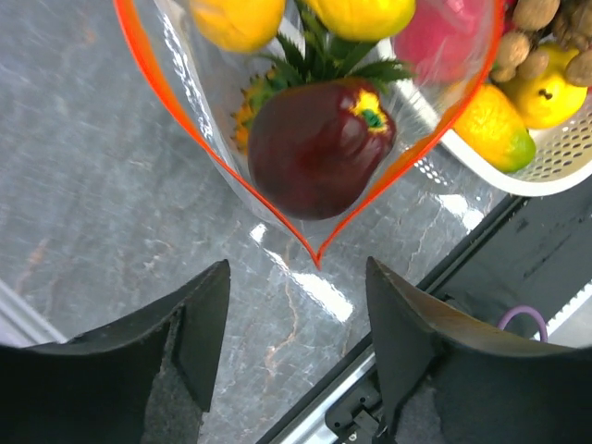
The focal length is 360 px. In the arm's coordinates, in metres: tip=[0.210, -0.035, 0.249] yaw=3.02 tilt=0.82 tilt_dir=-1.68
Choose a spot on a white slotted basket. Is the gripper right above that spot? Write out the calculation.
White slotted basket: at (561, 164)
Where the gripper would land: (305, 228)
Offset right in the picture ≈ 0.235 m
Offset up in the picture ≈ 0.060 m
Picture right, in the arm's axes = (cos(yaw), sin(yaw)) = (cos(3.02), sin(3.02)) = (-0.993, 0.121)
Picture up, in the arm's axes = (-sin(yaw), cos(yaw)) = (-0.121, -0.993)
Move = offset right * picture right + offset up * picture up = 0.235 * (-0.993, 0.121) + 0.060 * (-0.121, -0.993) = (-0.241, -0.031) m
New position = tip + move = (0.210, -0.035) + (-0.241, -0.031) = (-0.031, -0.066) m
Length of the move = sqrt((-0.241)^2 + (-0.031)^2) = 0.243 m
Lined up (within 0.02 m)? 0.243 >= 0.02, so no
